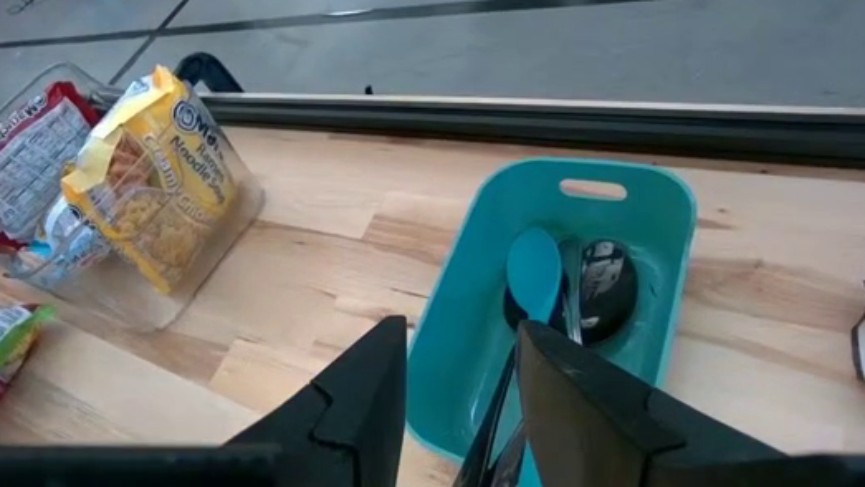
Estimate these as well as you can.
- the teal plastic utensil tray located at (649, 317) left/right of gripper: right
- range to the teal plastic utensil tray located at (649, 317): 26.8 cm
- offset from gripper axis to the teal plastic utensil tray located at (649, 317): 10.7 cm right, 7.0 cm down
